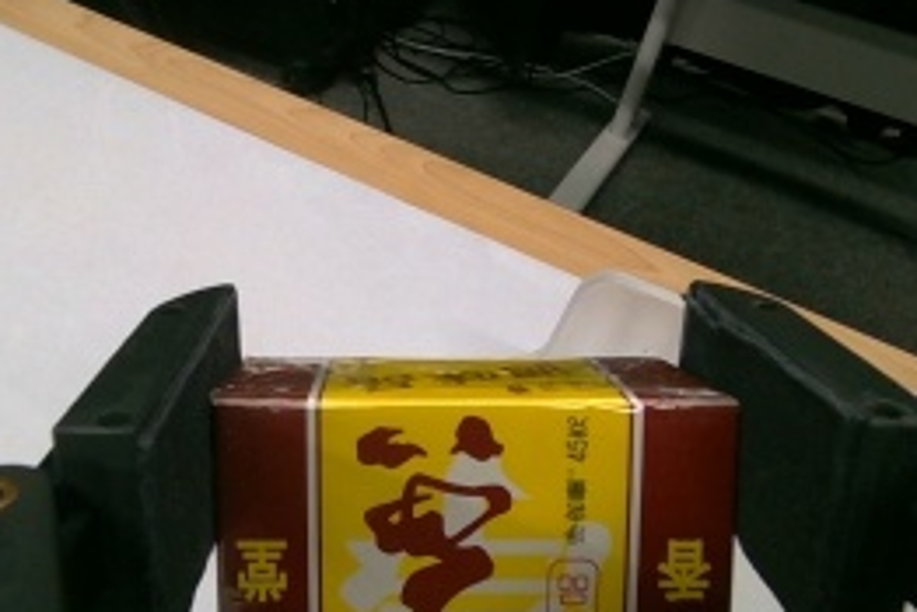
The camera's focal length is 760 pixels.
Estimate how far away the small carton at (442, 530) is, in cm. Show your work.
True span ≈ 5.2 cm
Edge pixels: (223, 533), (730, 528)
Apparent span = sqrt((730 - 223)^2 + (533 - 528)^2) = 507 px
Depth = focal length * true span / apparent span = 760 * 5.2 / 507 = 7.8 cm
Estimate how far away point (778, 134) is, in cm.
185.1
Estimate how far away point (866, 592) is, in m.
0.067
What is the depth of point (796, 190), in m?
1.688
